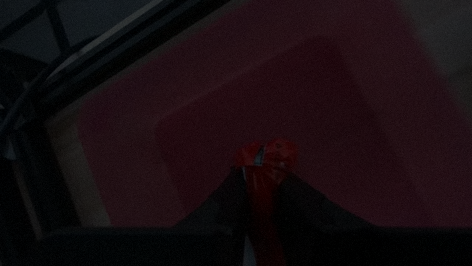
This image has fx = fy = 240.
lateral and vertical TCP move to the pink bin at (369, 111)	Right 3.3 inches and up 0.5 inches.
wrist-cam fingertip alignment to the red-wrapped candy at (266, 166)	Right 0.0 inches and up 0.5 inches.
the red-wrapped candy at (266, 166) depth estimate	3.6 inches.
